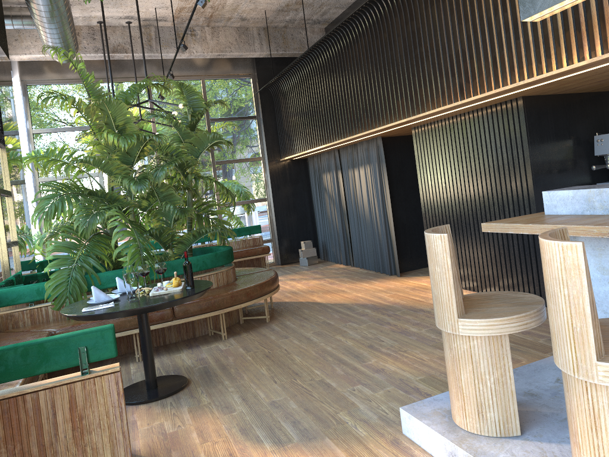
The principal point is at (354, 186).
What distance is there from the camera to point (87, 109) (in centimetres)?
581

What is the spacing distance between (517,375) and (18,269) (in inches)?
181

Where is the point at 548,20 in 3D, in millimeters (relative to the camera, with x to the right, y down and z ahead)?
(1484, -1270, 4049)

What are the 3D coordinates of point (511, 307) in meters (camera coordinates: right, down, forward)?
(0.76, 0.59, 2.56)

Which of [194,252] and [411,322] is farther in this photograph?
[194,252]

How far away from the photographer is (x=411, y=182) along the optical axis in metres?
7.98

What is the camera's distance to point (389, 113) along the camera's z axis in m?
6.32

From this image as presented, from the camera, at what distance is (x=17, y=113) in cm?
851

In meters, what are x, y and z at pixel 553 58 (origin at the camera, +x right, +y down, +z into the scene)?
(1.52, -0.98, 4.05)

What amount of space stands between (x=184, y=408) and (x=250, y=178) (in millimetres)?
6905

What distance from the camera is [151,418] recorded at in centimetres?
358

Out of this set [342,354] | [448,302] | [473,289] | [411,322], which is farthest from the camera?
[473,289]

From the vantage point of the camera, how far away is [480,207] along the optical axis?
5.78 m

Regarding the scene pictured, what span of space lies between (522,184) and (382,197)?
2816mm

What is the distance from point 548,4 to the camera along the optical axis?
320 centimetres

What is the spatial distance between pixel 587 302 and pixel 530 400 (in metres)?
1.28

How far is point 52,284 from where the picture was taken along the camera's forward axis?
487 centimetres

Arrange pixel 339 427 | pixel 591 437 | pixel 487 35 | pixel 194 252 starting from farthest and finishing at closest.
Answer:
pixel 194 252, pixel 487 35, pixel 339 427, pixel 591 437

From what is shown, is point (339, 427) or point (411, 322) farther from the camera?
point (411, 322)

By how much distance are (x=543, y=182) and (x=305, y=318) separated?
2875 mm

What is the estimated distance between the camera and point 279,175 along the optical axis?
10324 millimetres

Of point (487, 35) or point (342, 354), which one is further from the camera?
point (487, 35)

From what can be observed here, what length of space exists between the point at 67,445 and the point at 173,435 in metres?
0.81
